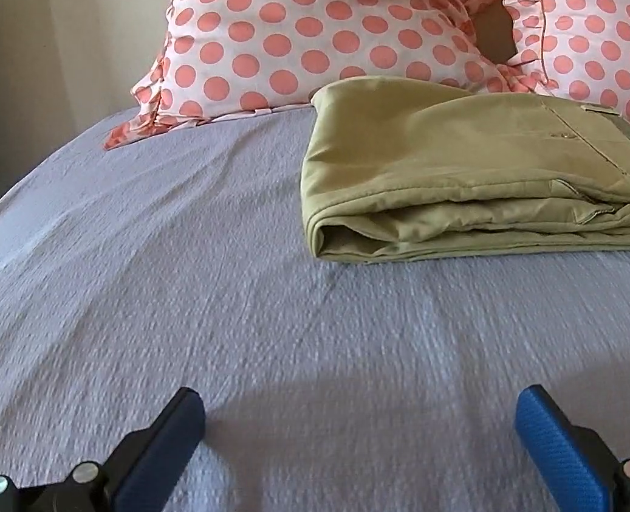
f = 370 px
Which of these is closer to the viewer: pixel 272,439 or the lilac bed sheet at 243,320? Pixel 272,439
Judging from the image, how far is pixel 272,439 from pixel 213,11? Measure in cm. 42.9 cm
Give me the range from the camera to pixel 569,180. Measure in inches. 5.7 in
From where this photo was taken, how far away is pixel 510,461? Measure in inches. 3.4 in
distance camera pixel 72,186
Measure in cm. 29.7 cm
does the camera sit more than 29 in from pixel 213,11 No
